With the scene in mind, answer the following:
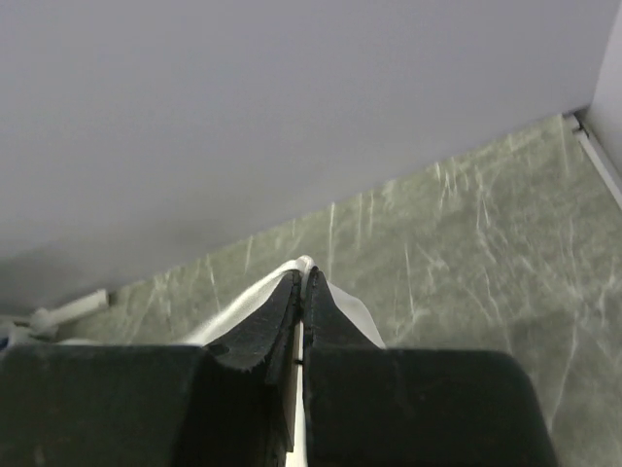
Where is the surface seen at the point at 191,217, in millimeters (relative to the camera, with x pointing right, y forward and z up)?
(-185, 556, 21)

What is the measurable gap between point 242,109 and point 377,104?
0.145 m

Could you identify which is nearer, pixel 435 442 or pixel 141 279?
pixel 435 442

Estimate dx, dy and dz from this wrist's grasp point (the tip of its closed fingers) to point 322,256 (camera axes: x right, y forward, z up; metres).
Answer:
(0.010, 0.418, -0.018)

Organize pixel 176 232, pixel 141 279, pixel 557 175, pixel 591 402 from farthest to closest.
pixel 141 279, pixel 176 232, pixel 557 175, pixel 591 402

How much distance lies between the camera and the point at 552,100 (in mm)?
463

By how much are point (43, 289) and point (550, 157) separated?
0.842 meters

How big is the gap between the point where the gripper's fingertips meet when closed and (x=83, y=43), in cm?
28.4

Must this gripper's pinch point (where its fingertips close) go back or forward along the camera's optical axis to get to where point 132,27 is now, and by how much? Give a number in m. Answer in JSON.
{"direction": "forward", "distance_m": 0.142}

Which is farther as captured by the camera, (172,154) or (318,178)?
(318,178)

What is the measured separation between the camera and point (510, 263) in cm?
45.6

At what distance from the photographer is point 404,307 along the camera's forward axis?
0.491m

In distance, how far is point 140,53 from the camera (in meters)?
0.313

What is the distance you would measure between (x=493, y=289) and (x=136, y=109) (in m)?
0.435

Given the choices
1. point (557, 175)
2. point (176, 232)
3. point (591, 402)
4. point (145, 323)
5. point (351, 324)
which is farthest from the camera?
point (145, 323)

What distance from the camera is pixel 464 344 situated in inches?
17.63

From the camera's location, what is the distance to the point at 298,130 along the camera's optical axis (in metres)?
0.431

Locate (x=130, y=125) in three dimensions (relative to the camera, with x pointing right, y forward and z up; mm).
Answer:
(-188, 379, 106)

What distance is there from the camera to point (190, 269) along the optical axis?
0.668 meters

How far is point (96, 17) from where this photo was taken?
0.917 feet

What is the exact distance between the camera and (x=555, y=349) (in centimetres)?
40.9

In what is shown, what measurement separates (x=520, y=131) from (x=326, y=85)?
11.38 inches

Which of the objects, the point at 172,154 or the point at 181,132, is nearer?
the point at 181,132

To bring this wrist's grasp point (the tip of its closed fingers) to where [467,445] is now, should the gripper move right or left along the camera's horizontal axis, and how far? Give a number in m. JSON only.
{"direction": "right", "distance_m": 0.017}

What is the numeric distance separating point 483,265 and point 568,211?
0.115m

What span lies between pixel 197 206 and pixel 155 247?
0.460 ft

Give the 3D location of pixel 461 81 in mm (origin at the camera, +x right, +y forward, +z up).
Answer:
(152, 405, 160)
